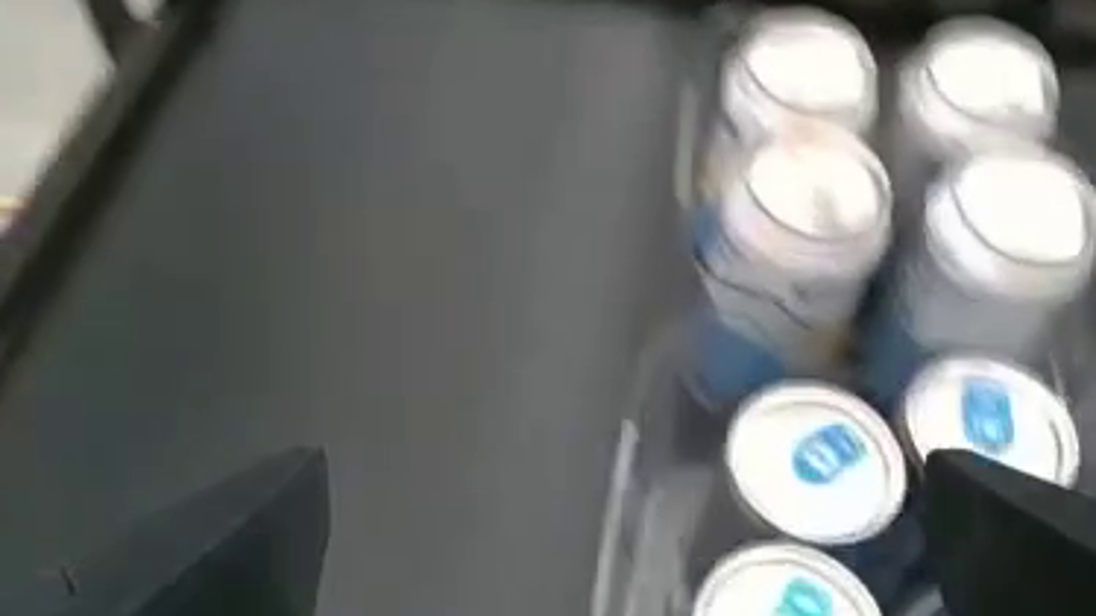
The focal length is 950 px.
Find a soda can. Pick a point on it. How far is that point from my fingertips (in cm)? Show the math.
Where the fingertips would meet: pixel (646, 491), depth ~ 11.0 cm
Soda can: pixel (997, 265), depth ~ 33.9 cm
Forward = object depth - fingertip depth = 33.9 - 11.0 = 22.9 cm
Right of the fingertips ~ 14.7 cm
Down from the fingertips ~ -4.0 cm
Distance = sqrt(forward**2 + right**2 + down**2) = sqrt(22.9**2 + 14.7**2 + (-4.0)**2) = 27.5 cm
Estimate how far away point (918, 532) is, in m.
0.280
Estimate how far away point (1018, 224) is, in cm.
34.2
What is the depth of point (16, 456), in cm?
43.1
